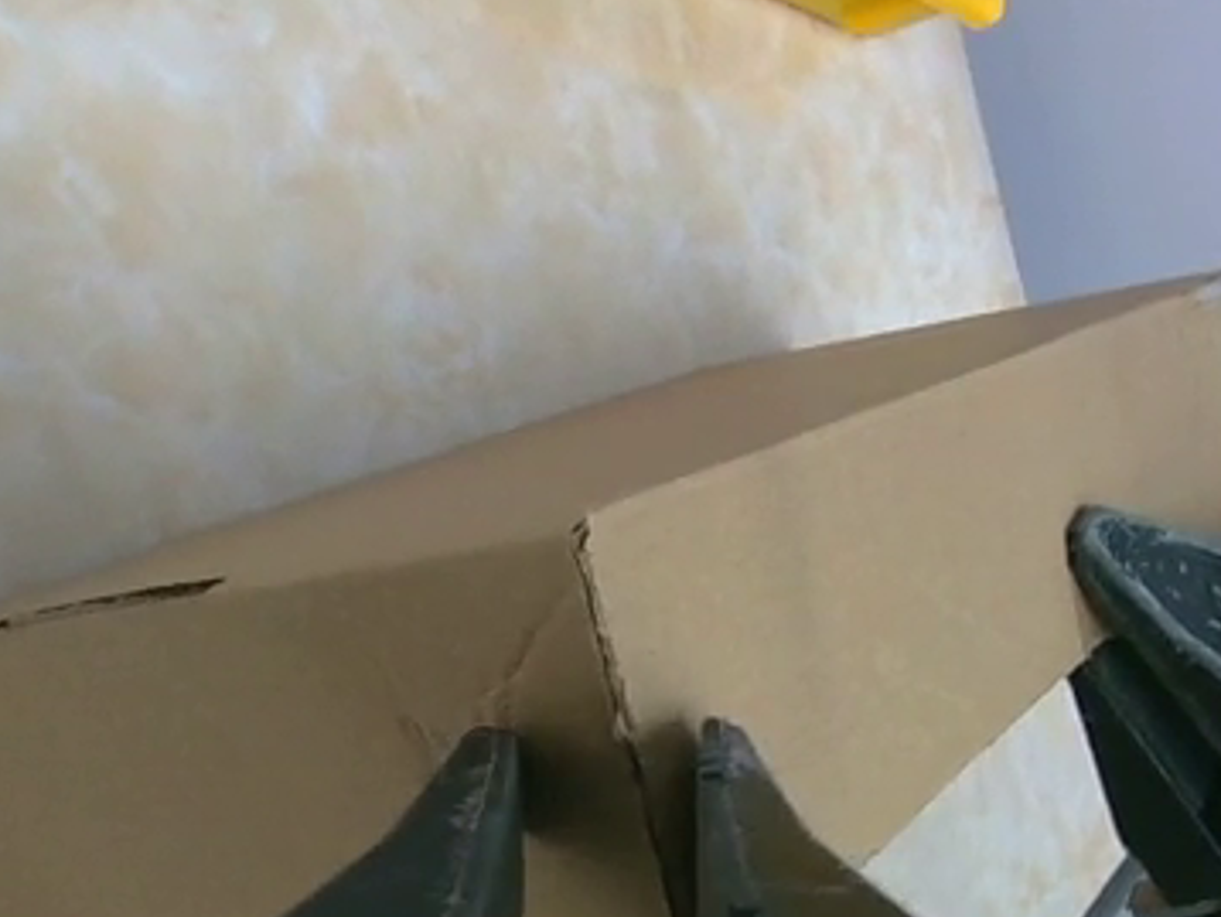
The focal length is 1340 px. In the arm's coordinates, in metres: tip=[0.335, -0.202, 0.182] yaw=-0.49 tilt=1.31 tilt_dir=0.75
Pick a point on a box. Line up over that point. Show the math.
Box: at (117, 765)
Going straight down, the gripper lands at: (609, 760)
Gap right in the image ≈ -0.012 m
Gap up in the image ≈ 0.007 m
Image right, in the arm's axes = (cos(yaw), sin(yaw)) = (cos(-0.49), sin(-0.49)) = (0.882, -0.471)
Image up, in the arm's axes = (-sin(yaw), cos(yaw)) = (0.471, 0.882)
Move = gap right · image right + gap up · image up = -0.012 · (0.882, -0.471) + 0.007 · (0.471, 0.882) = (-0.007, 0.012) m
Goal = tip + move = (0.335, -0.202) + (-0.007, 0.012) = (0.328, -0.190) m
Length of the move = √((-0.007)² + 0.012²) = 0.014 m
Lined up before moving (within 0.02 m)? 0.014 < 0.02, so yes
